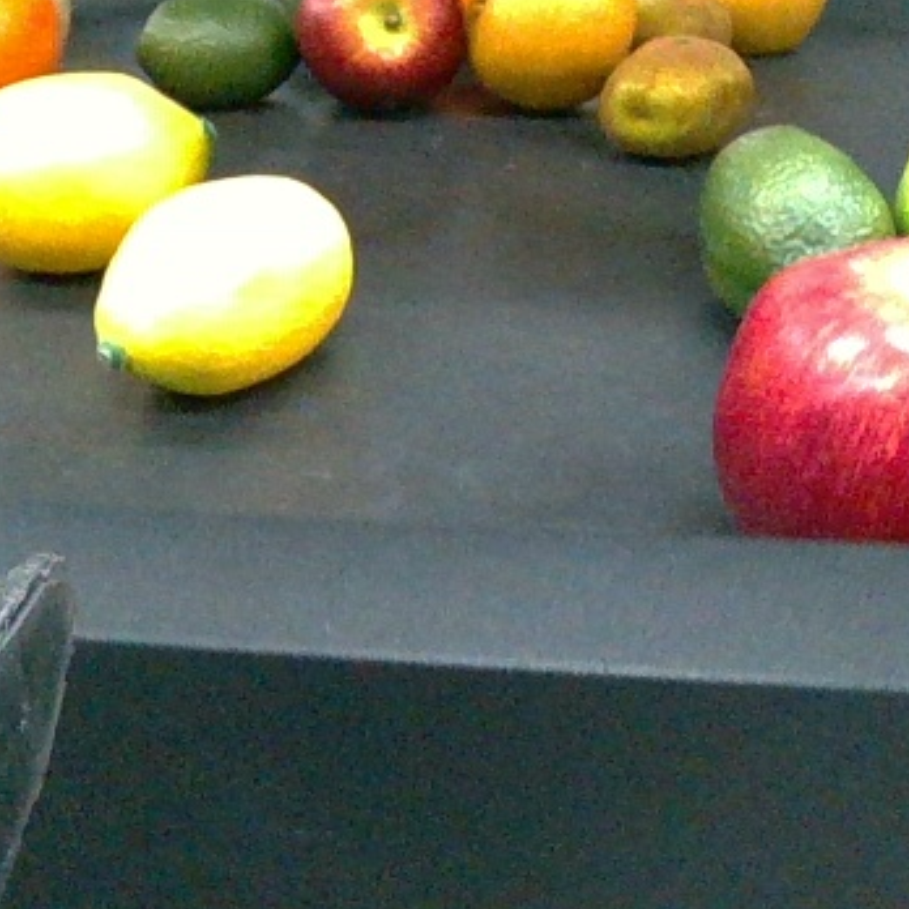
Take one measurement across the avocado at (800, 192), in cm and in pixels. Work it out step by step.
True size ≈ 5.1 cm
Edge pixels: (700, 245), (856, 164)
Apparent size = √((856 − 700)² + (245 − 164)²) = 176 px
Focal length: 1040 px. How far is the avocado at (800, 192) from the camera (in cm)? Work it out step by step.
Distance from the camera = focal length × true size / apparent size = 1040 × 5.1 / 176 = 30.1 cm
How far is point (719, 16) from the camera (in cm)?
55.0
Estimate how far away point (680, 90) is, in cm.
45.2
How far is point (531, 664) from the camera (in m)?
0.140
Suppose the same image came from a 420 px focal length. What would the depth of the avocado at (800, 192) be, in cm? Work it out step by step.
Distance from the camera = focal length × true size / apparent size = 420 × 5.1 / 176 = 12.2 cm
